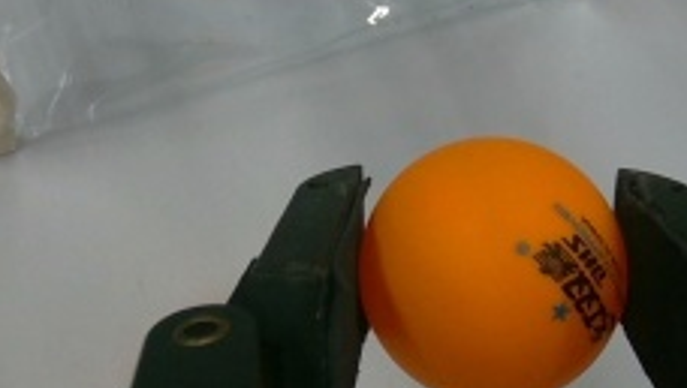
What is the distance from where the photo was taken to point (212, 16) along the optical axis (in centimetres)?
26.9

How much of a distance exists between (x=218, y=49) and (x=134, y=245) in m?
0.082

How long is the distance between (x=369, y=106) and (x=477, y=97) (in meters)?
0.045

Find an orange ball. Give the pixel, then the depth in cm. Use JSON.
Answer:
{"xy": [495, 269], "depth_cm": 7.8}

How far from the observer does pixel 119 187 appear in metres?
0.243

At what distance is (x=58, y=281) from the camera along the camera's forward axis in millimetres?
232

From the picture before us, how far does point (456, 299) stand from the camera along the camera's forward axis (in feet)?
0.260

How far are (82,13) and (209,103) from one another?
2.44 inches

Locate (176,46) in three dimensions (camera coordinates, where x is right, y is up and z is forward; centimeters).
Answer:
(-6.3, 5.7, 26.4)

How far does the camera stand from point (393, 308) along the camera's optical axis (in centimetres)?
8.6

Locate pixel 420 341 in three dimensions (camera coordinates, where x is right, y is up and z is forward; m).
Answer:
(0.010, -0.019, 0.084)

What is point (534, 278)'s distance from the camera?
77mm

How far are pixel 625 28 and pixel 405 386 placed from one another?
0.183 m

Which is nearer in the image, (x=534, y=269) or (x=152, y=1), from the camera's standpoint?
(x=534, y=269)

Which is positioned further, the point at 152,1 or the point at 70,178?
the point at 152,1

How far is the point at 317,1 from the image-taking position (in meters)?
0.274

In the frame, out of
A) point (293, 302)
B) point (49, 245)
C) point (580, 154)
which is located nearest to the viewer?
point (293, 302)

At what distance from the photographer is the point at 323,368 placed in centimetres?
7.4
